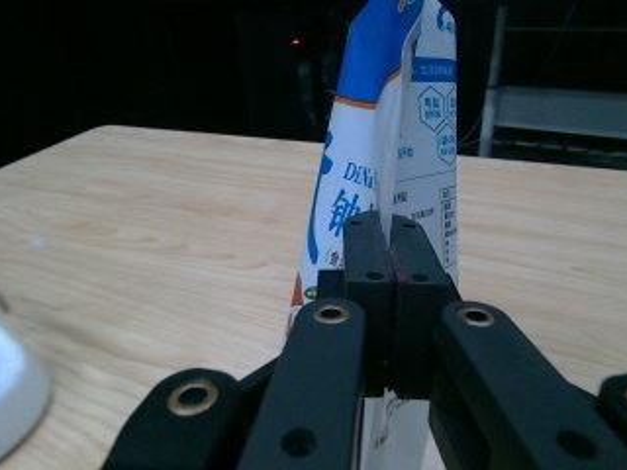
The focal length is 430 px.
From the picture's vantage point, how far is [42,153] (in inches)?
24.35

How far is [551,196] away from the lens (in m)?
0.364

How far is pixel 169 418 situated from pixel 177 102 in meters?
1.520

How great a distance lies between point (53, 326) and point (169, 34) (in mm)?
1280

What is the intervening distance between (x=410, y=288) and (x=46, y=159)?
0.650 metres

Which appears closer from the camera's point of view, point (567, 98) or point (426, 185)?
point (426, 185)

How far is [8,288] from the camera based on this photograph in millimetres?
356

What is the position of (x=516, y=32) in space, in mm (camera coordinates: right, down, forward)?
(661, -661, 1333)

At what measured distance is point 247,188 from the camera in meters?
0.449

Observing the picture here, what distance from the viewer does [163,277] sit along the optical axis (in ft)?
1.119

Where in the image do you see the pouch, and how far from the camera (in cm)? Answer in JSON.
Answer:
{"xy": [390, 126], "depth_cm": 10.7}

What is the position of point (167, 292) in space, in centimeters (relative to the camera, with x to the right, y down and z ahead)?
(-10.7, 4.3, 32.3)

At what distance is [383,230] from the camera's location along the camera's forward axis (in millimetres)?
105

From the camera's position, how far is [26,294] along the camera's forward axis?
0.346 meters

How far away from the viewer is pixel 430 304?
77mm

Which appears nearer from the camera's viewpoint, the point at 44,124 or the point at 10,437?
the point at 10,437

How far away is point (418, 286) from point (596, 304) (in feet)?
0.793

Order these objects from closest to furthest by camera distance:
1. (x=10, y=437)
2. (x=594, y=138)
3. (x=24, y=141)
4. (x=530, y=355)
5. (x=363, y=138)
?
(x=530, y=355), (x=363, y=138), (x=10, y=437), (x=24, y=141), (x=594, y=138)
